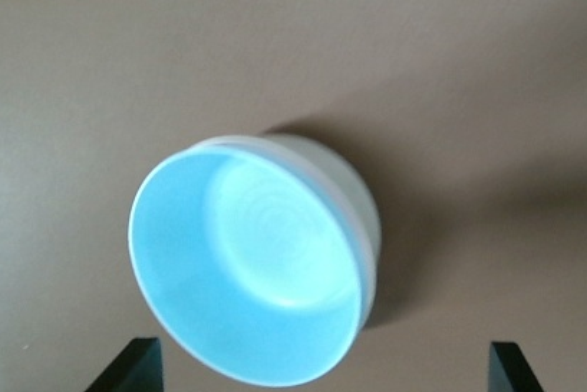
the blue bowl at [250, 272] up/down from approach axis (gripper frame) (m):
down 0.021
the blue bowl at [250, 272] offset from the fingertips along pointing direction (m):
0.135
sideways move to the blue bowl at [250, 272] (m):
left 0.051
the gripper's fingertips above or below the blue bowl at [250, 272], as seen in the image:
below
